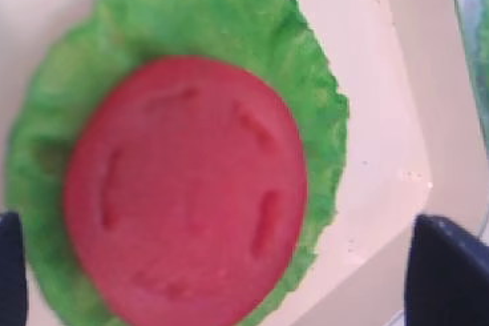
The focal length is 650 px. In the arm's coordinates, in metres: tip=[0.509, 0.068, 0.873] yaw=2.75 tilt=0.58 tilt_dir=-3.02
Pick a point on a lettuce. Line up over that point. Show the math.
Lettuce: at (311, 85)
Spot straight below the gripper: (103, 176)
Gap right in the picture ~ 0.087 m
Gap up in the picture ~ 0.017 m
Picture right, in the arm's axes = (cos(yaw), sin(yaw)) = (cos(2.75), sin(2.75)) = (-0.924, 0.382)
Picture up, in the arm's axes = (-sin(yaw), cos(yaw)) = (-0.382, -0.924)
Move = gap right * picture right + gap up * picture up = 0.087 * (-0.924, 0.382) + 0.017 * (-0.382, -0.924) = (-0.087, 0.018) m
Target = tip + move = (0.509, 0.068) + (-0.087, 0.018) = (0.422, 0.086) m
Length of the move = sqrt((-0.087)**2 + 0.018**2) = 0.089 m
Already lined up (within 0.02 m)? 0.089 >= 0.02, so no
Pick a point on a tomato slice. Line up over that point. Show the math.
Tomato slice: at (184, 196)
Spot straight below the gripper: (103, 176)
Gap right in the picture ~ 0.023 m
Gap up in the picture ~ -0.008 m
Picture right, in the arm's axes = (cos(yaw), sin(yaw)) = (cos(2.75), sin(2.75)) = (-0.924, 0.382)
Picture up, in the arm's axes = (-sin(yaw), cos(yaw)) = (-0.382, -0.924)
Move = gap right * picture right + gap up * picture up = 0.023 * (-0.924, 0.382) + (-0.008) * (-0.382, -0.924) = (-0.018, 0.016) m
Target = tip + move = (0.509, 0.068) + (-0.018, 0.016) = (0.491, 0.084) m
Length of the move = sqrt((-0.018)**2 + 0.016**2) = 0.024 m
Already lined up (within 0.02 m)? 0.024 >= 0.02, so no
